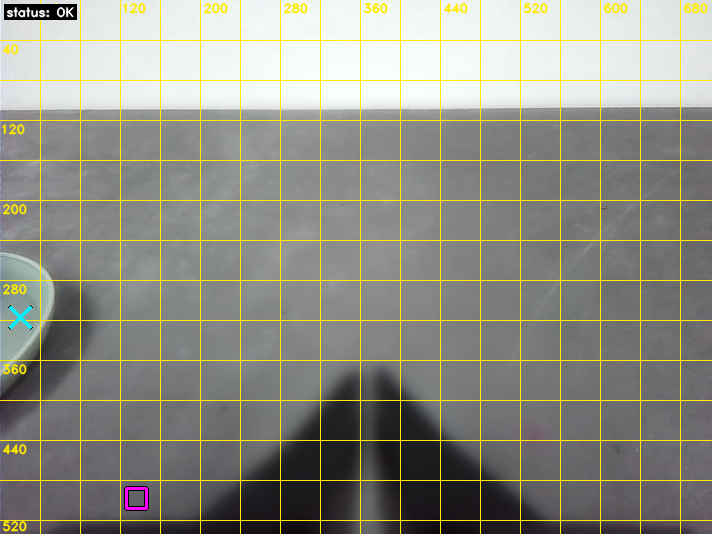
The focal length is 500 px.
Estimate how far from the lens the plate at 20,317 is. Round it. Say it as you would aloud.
Thirty-three centimetres
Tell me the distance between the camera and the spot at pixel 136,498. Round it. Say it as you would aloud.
Twenty-three centimetres
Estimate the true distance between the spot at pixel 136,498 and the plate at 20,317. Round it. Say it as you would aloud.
Seventeen centimetres
